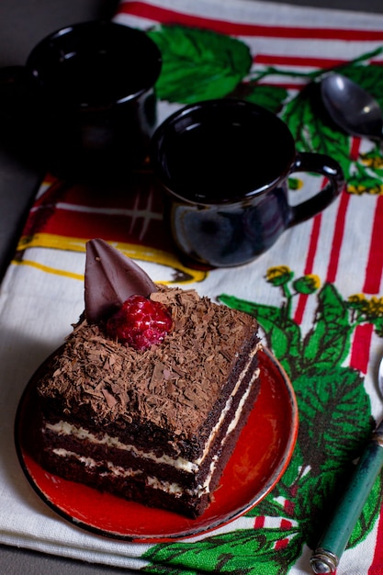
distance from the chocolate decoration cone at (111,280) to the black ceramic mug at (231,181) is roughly 8.3 cm
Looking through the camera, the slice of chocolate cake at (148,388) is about 43.9 cm away.
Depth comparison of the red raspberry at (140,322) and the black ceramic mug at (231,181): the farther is the black ceramic mug.
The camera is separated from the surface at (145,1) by 67.7 cm.
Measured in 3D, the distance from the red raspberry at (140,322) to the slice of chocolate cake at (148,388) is 2.5 cm.
